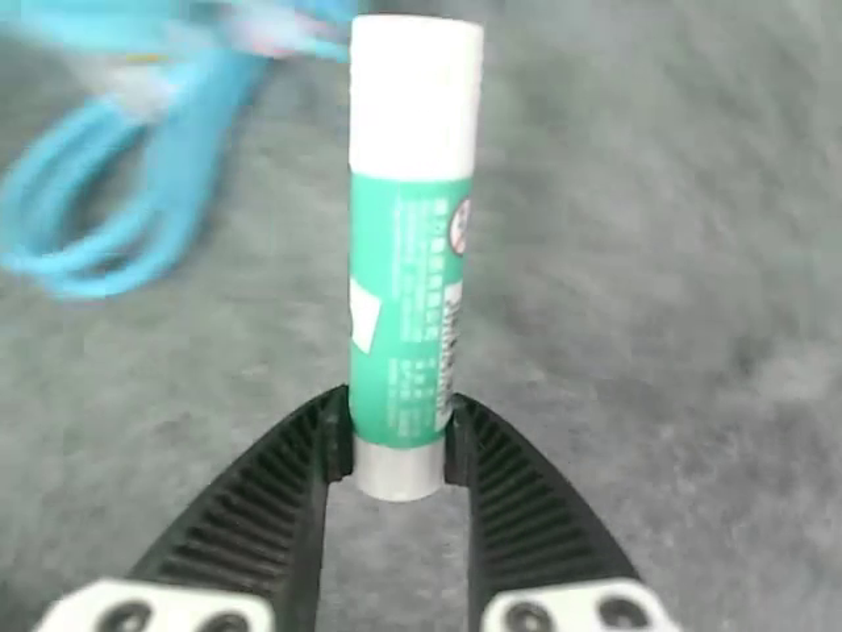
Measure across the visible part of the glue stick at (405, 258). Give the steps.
Real size ≈ 2.1 cm
Edge pixels: (349, 256), (462, 261)
Size in pixels = √((462 - 349)² + (261 - 256)²) = 113 px
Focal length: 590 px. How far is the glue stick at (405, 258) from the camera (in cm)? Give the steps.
Depth = focal length × real size / size in pixels = 590 × 2.1 / 113 = 11.0 cm
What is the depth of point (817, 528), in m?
0.203
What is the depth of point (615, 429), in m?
0.192
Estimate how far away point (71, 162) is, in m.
0.167
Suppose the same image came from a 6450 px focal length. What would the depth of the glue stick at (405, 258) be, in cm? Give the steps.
Depth = focal length × real size / size in pixels = 6450 × 2.1 / 113 = 119.9 cm
